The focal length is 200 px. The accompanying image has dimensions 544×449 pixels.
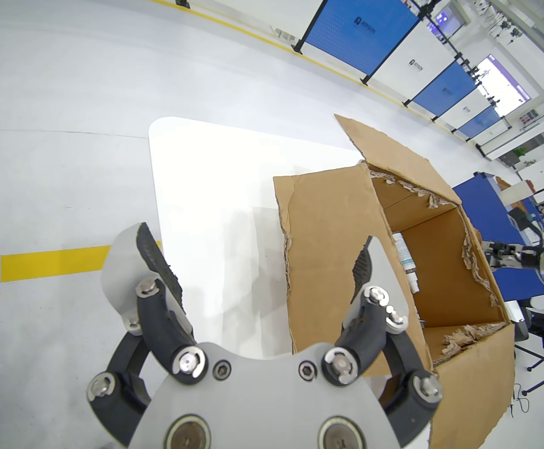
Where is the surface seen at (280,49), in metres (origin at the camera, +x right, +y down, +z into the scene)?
(0.201, -2.174, 2.366)

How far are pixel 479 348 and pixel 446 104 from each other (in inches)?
241.93

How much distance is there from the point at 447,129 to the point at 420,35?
3216 mm

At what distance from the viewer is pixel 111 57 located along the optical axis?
119.9 cm

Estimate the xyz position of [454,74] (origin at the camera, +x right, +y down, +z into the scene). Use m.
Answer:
(3.603, -2.916, 3.449)

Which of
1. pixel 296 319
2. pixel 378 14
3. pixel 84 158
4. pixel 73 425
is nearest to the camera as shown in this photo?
pixel 296 319

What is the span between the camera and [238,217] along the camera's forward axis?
0.324 meters

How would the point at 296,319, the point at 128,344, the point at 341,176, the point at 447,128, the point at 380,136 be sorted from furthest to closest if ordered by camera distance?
the point at 447,128 > the point at 380,136 > the point at 341,176 > the point at 296,319 > the point at 128,344

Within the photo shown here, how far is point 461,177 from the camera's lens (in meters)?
3.790

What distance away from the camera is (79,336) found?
65.1 cm

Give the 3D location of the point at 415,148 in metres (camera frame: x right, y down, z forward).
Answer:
(2.460, -1.304, 3.183)

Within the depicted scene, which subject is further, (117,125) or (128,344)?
(117,125)

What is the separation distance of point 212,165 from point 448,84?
5.682m

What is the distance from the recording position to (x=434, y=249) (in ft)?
1.358

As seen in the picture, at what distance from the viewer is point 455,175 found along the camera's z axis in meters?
3.691

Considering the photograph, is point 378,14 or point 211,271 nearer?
point 211,271

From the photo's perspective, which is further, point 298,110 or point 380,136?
point 298,110

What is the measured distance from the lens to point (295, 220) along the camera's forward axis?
25.0 cm

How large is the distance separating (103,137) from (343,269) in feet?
4.172

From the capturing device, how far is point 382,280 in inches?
3.65

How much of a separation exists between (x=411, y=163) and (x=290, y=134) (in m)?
1.523

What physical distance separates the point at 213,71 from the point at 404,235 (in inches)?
73.60

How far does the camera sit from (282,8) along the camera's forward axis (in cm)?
213.1
